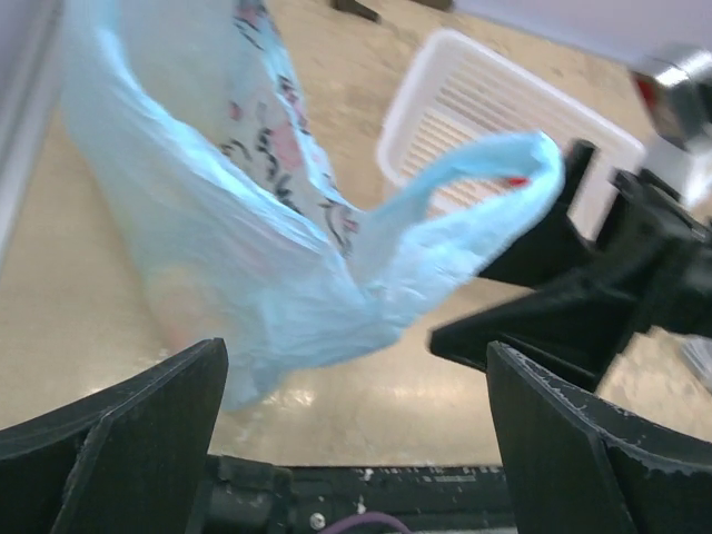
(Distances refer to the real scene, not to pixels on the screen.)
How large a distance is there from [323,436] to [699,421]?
520 mm

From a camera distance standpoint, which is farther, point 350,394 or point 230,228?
point 350,394

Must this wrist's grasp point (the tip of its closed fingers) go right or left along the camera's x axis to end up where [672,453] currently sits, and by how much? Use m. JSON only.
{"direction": "right", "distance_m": 0.045}

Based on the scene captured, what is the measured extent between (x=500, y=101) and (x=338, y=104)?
220mm

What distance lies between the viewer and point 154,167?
288 millimetres

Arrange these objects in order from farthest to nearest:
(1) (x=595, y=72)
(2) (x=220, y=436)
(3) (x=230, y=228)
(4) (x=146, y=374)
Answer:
1. (1) (x=595, y=72)
2. (2) (x=220, y=436)
3. (3) (x=230, y=228)
4. (4) (x=146, y=374)

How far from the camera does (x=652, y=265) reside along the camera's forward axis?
0.188 meters

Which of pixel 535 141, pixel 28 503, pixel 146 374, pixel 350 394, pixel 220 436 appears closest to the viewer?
pixel 28 503

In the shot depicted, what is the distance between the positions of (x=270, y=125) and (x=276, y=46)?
0.187ft

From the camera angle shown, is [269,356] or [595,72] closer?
[269,356]

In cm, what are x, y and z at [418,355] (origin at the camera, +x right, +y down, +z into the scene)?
(7.2, 10.0, 54.0)

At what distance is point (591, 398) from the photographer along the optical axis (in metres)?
0.095

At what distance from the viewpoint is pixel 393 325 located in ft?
0.746

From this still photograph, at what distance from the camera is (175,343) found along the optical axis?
1.436 feet

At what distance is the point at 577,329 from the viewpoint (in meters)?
0.211

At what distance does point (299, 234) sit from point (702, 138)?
0.196 metres

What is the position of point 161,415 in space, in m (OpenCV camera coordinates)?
(-0.042, 0.032, 0.104)

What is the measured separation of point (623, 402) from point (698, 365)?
151 millimetres

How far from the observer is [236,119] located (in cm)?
41.7

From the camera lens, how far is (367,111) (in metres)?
0.651

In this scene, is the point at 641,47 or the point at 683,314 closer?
the point at 683,314

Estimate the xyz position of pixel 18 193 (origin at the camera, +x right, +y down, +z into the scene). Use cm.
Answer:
(-33.6, -7.4, 48.9)

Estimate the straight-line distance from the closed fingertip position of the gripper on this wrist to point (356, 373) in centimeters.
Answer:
37.5

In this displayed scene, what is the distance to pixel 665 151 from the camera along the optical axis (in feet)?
0.729

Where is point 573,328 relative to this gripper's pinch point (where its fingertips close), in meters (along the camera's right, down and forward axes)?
(0.099, 0.002, 0.063)

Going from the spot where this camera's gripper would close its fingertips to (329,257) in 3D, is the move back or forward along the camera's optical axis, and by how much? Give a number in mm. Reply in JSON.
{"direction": "forward", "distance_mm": 103}

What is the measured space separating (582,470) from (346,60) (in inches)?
26.84
